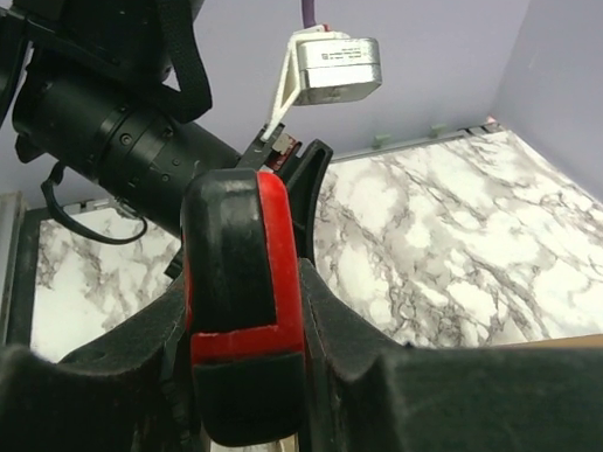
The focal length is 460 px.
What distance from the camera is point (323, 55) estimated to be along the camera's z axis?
0.219 m

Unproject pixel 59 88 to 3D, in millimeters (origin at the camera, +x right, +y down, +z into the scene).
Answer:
(-113, -64, 203)

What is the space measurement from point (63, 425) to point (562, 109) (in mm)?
756

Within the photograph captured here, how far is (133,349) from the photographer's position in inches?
3.02

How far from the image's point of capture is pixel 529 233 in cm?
58.2

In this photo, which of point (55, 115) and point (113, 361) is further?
point (55, 115)

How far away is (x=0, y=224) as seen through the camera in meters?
0.557

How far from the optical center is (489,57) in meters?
0.709

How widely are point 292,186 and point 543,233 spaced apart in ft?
1.582

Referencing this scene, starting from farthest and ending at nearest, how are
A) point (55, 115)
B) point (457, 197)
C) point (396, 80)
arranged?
point (396, 80)
point (457, 197)
point (55, 115)

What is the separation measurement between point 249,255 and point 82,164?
0.169 metres

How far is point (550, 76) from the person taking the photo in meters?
0.666

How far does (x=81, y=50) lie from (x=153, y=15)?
0.036 metres

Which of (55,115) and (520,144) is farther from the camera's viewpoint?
(520,144)

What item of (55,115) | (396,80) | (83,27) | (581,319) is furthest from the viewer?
(396,80)

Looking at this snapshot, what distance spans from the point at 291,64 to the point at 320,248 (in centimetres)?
34.8

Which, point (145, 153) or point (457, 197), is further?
point (457, 197)

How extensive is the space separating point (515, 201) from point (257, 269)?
616mm

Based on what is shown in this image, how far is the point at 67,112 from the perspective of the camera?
0.205 meters

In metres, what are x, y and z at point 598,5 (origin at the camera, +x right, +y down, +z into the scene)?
(0.370, -0.275, 0.576)

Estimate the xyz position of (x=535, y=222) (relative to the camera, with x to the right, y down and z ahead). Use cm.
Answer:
(29.7, -0.5, 59.4)

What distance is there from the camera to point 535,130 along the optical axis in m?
0.714

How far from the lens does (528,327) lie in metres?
0.485
